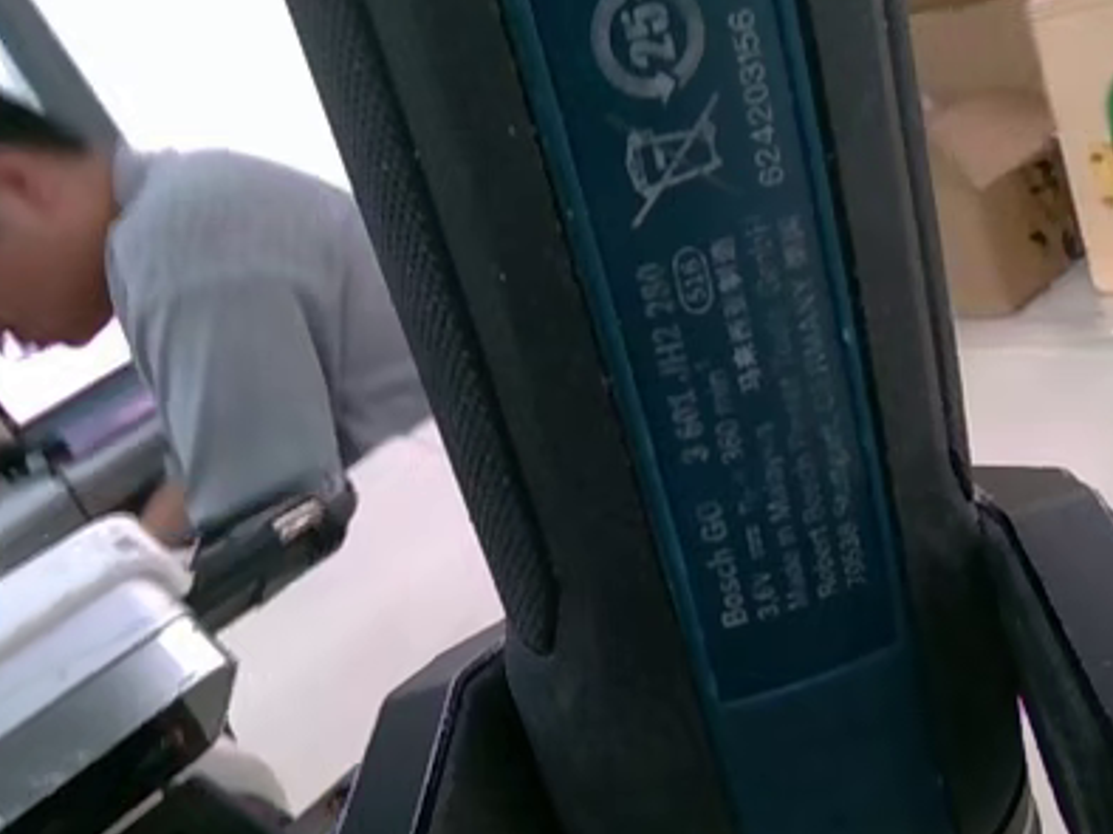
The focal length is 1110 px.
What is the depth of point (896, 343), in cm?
6.4
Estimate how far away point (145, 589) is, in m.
0.17
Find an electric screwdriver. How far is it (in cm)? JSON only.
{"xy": [620, 97], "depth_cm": 5.7}
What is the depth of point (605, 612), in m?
0.07
